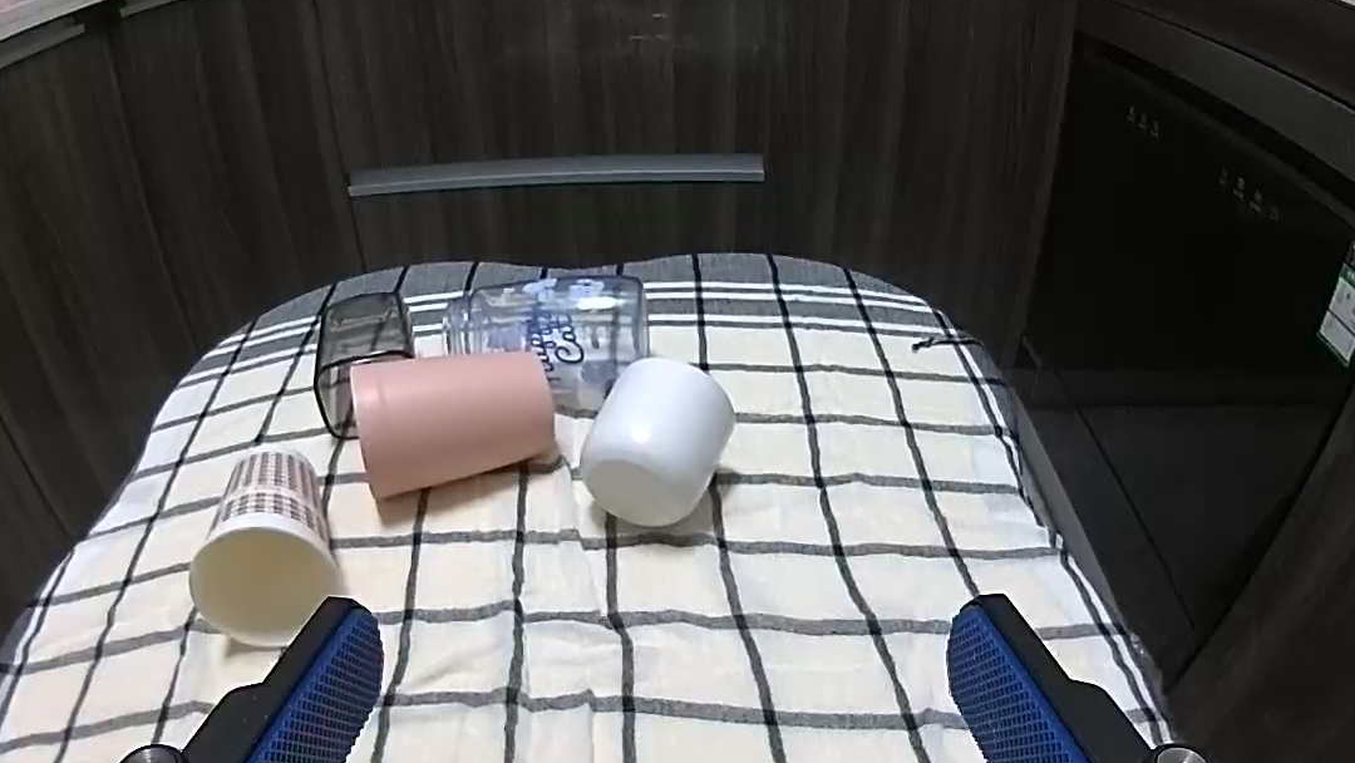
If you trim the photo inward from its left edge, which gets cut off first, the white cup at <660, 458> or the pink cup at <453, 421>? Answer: The pink cup
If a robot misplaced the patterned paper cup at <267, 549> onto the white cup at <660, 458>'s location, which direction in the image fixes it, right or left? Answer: Left
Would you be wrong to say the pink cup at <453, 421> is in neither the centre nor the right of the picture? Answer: No
